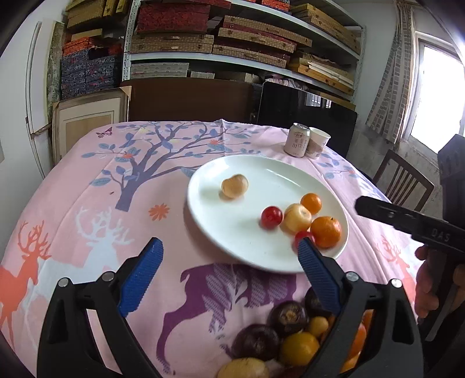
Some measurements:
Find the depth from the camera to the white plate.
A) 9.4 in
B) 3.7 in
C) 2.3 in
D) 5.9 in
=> A) 9.4 in
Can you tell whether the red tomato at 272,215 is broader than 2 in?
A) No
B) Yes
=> A) No
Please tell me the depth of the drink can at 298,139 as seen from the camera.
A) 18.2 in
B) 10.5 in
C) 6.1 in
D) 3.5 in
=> A) 18.2 in
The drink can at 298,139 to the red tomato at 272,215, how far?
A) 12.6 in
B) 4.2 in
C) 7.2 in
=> A) 12.6 in
